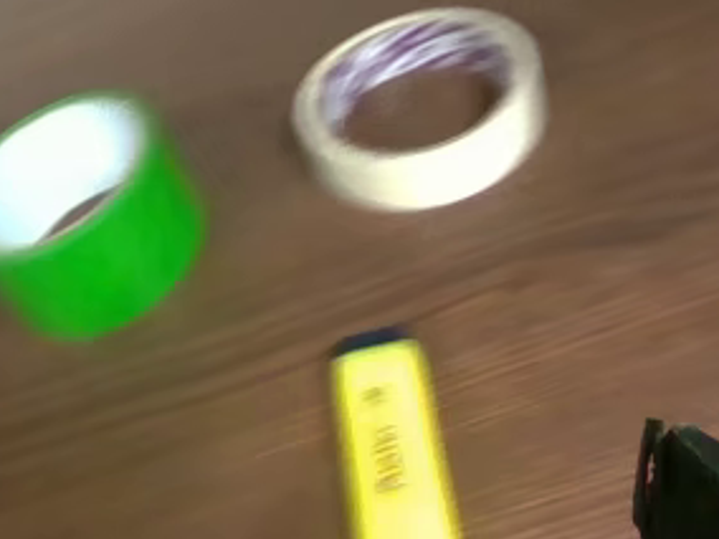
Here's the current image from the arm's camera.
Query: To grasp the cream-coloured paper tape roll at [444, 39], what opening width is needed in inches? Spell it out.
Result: four inches
